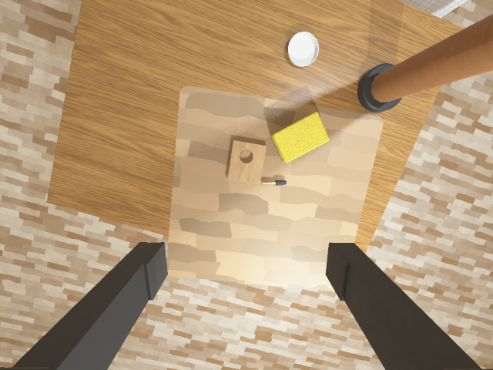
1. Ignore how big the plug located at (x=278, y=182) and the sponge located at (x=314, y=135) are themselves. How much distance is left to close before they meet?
about 4.0 cm
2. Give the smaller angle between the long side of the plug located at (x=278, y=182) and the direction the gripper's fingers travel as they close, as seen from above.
about 0°
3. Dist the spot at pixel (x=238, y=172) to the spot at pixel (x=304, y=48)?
about 28.0 cm
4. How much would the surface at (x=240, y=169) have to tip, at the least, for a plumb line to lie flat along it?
about 90°
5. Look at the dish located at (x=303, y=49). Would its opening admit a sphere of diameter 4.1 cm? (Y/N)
Y
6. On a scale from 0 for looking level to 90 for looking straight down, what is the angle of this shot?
about 80°
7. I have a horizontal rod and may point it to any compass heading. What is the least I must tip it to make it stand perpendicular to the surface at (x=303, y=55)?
about 90°
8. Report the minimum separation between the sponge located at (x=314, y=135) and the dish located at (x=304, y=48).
about 9.2 cm
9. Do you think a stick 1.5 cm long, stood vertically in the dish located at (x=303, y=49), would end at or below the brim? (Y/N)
N
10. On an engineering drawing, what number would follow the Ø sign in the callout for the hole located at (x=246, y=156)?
about 2.9 cm
